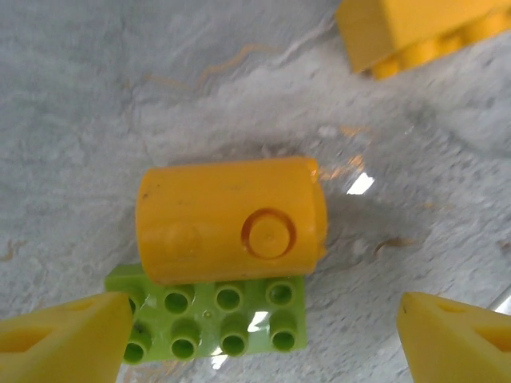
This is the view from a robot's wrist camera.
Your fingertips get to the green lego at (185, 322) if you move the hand 2.5 centimetres left, 1.0 centimetres down and 0.4 centimetres forward.
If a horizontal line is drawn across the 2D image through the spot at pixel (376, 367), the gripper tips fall above it.
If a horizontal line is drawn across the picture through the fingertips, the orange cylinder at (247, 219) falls above it.
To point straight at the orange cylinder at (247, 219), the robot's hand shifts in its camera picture up.
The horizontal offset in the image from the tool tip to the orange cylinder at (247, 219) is 0.4 centimetres left.
